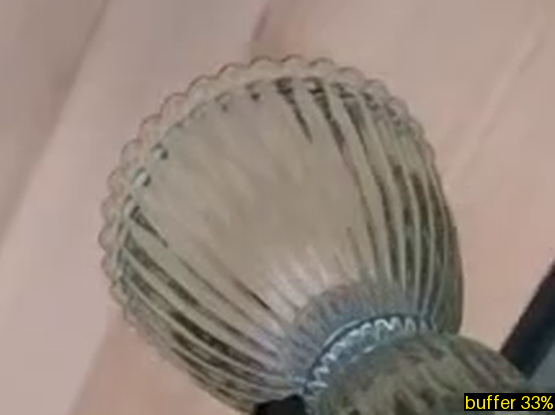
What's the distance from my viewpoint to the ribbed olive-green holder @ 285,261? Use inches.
4.7 in from the camera.

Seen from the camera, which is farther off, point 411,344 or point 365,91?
Point 365,91 is the more distant one.

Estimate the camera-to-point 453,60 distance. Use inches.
The camera is 12.0 in from point 453,60.

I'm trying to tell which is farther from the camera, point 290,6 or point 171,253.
The farther one is point 290,6.

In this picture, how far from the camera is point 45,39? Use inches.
The depth is 10.8 in.

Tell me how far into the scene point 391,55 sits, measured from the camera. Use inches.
It's roughly 11.8 in from the lens.

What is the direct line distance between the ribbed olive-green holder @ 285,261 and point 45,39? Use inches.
roughly 7.1 in

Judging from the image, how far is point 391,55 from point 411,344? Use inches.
Straight line: 8.2 in.

